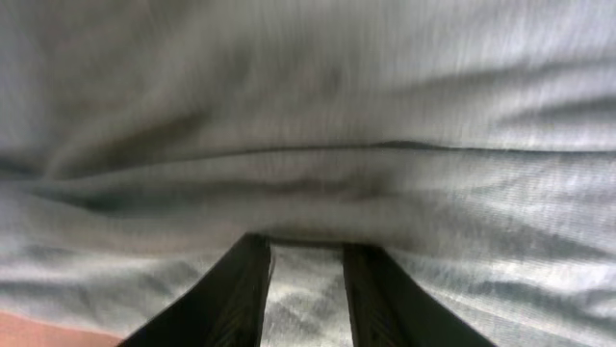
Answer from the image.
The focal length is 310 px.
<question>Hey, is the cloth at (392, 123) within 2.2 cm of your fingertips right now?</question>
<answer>No</answer>
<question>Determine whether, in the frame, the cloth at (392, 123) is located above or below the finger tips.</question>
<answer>Above</answer>
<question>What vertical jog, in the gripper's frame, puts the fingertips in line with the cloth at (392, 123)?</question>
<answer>Up: 4.7 cm</answer>
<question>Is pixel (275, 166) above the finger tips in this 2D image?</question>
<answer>Yes</answer>
